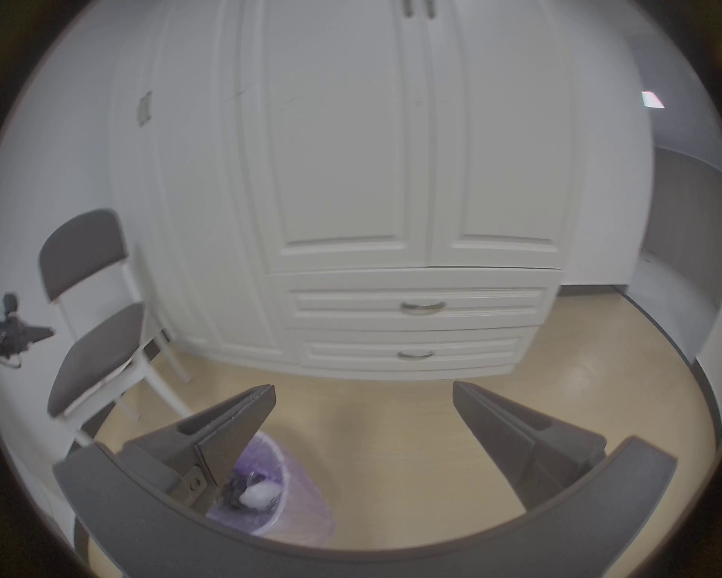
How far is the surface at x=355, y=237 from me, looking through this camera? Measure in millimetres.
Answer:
Roughly 416 millimetres
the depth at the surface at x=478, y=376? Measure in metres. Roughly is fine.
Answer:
Roughly 0.62 metres
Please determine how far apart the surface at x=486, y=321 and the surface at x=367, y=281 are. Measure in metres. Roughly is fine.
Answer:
Roughly 0.35 metres
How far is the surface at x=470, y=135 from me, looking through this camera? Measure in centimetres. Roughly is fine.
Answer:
Roughly 28 centimetres
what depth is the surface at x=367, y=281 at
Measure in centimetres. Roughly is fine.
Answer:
Roughly 46 centimetres
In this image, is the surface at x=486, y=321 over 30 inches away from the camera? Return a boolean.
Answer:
False
